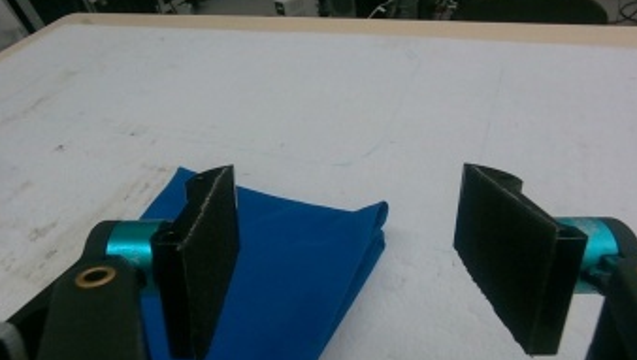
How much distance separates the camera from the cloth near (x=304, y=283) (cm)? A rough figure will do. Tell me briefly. The cloth near (x=304, y=283) lies at roughly 23 cm from the camera.
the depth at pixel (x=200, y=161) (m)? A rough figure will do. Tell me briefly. Pixel (x=200, y=161) has a depth from the camera of 0.33 m.
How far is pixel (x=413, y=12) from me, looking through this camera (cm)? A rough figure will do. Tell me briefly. In this image, the depth of pixel (x=413, y=12) is roughly 166 cm.
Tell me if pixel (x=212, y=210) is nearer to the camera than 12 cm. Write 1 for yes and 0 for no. 1
